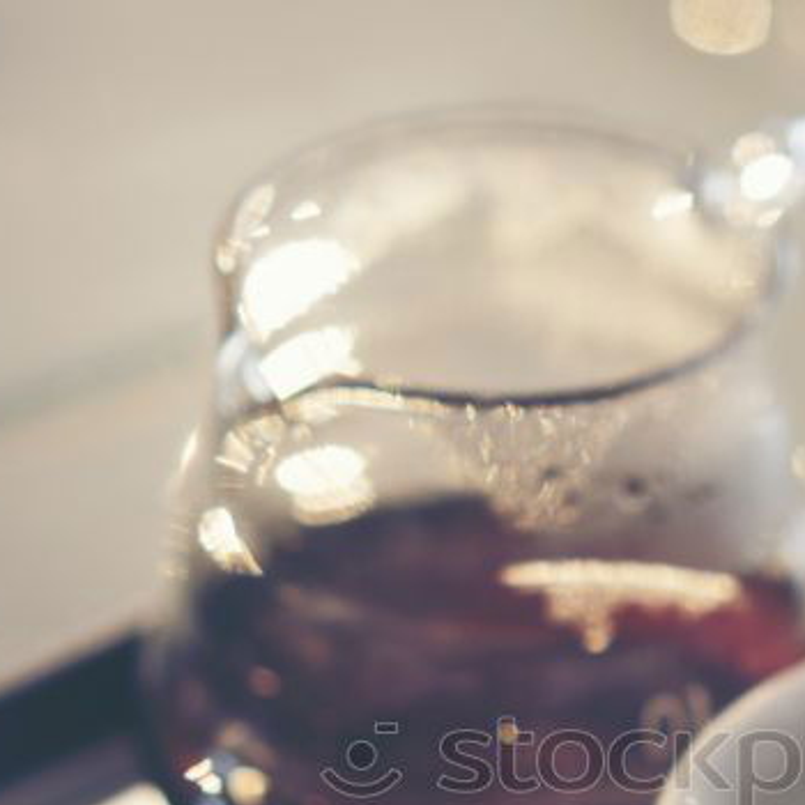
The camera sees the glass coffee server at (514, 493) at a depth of 462 millimetres.
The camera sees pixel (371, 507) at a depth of 469 millimetres.
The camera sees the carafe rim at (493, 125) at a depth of 489 millimetres.
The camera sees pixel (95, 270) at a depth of 629 millimetres.
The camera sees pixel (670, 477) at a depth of 464 millimetres.
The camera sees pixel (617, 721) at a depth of 460 millimetres.
